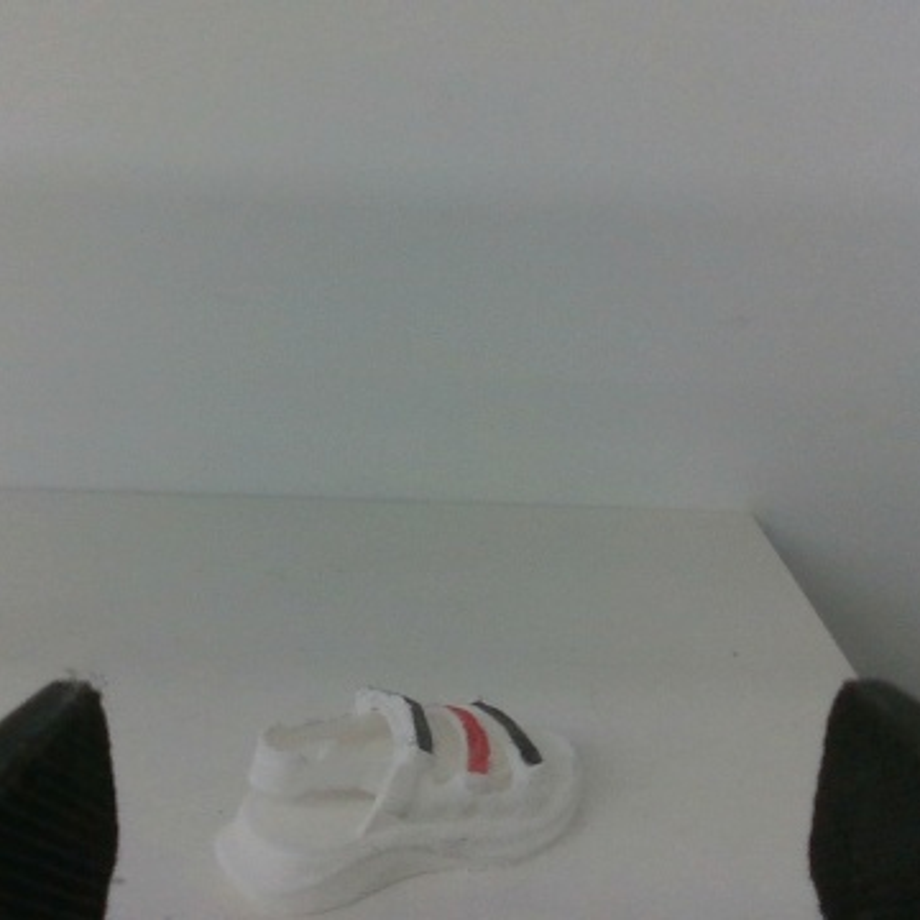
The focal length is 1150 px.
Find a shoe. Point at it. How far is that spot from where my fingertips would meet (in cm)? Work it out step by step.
Where the fingertips would meet: at (460, 777), depth ≈ 11.9 cm
Shoe: at (405, 785), depth ≈ 39.2 cm
Ahead = object depth - fingertip depth = 39.2 - 11.9 = 27.3 cm
Right of the fingertips ≈ -0.2 cm
Down from the fingertips ≈ 7.6 cm
Distance = sqrt(ahead^2 + right^2 + down^2) = sqrt(27.3^2 + (-0.2)^2 + 7.6^2) = 28.3 cm
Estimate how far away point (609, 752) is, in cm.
45.1
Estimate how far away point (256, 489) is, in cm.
66.2
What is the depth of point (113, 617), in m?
0.535
